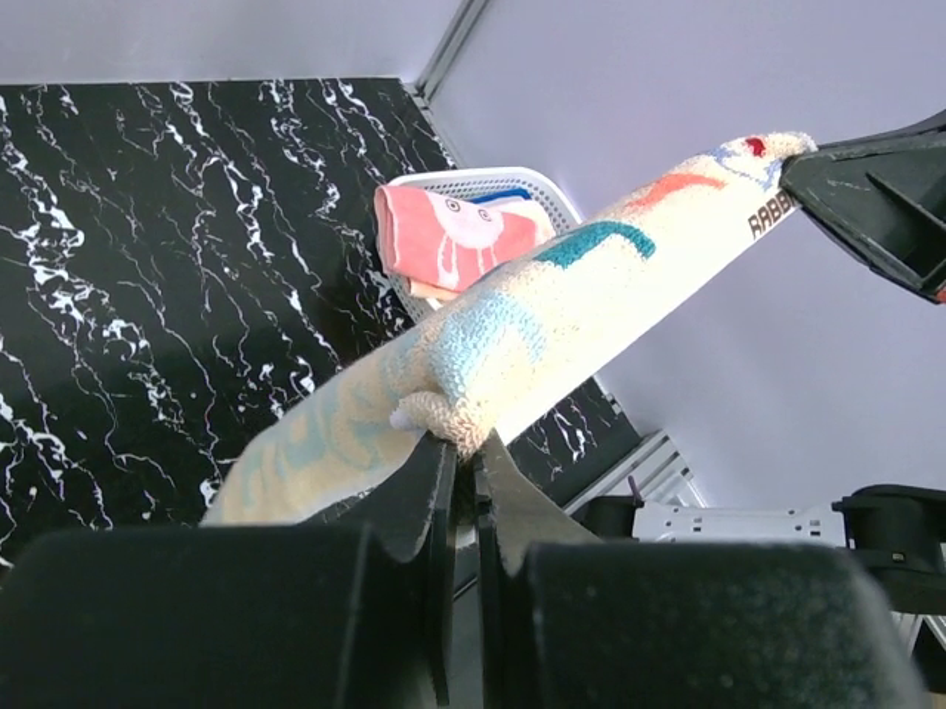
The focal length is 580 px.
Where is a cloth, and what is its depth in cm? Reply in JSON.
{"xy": [593, 288], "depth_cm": 17.0}
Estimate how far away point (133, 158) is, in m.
0.669
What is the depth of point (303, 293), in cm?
71.1
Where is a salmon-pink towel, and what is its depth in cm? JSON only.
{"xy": [438, 240], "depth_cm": 69.9}
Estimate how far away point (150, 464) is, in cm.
54.5
